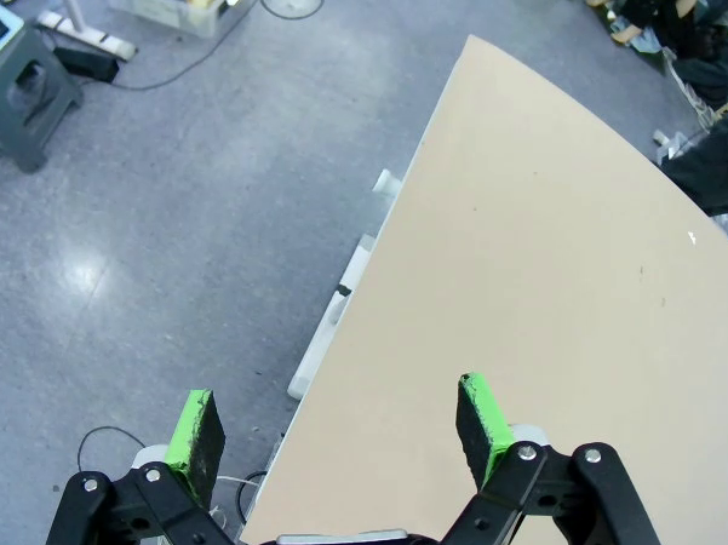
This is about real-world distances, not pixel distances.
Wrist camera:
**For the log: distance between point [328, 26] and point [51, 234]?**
Approximately 4.2 ft

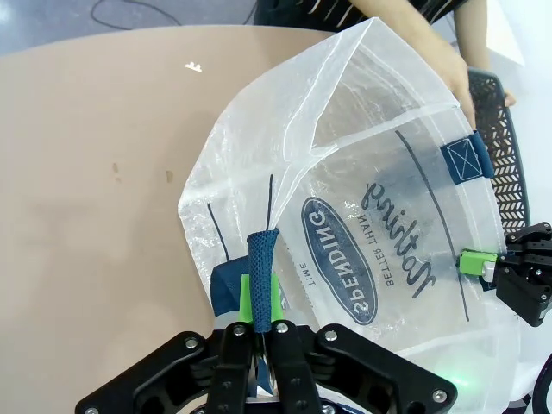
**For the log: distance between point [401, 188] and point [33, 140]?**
Approximately 1.3 ft

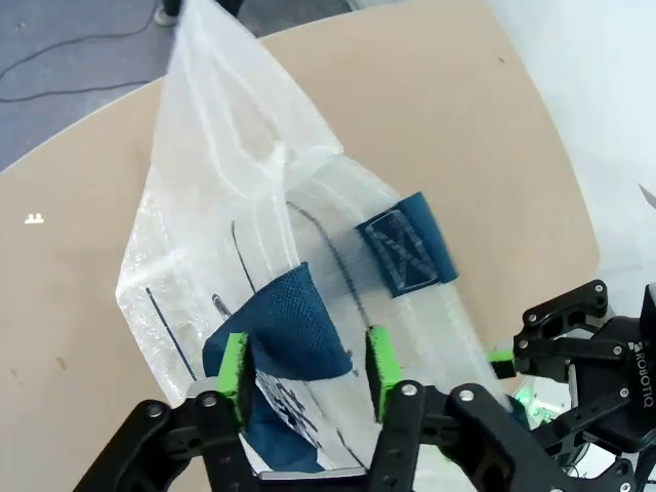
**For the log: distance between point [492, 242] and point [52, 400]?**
Approximately 1.9 ft

